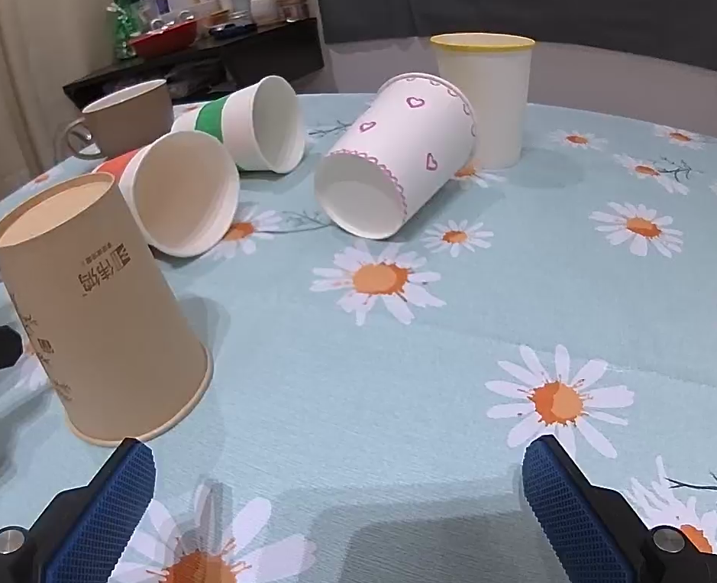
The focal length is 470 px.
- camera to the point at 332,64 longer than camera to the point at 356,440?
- yep
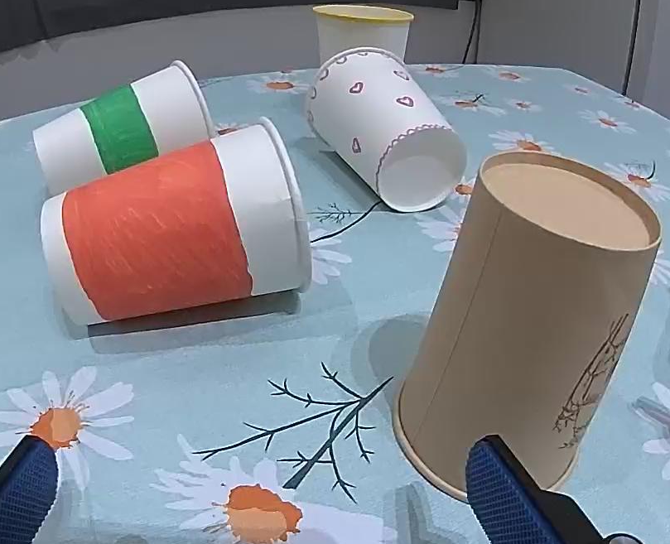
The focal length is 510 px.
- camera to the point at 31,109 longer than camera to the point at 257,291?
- yep
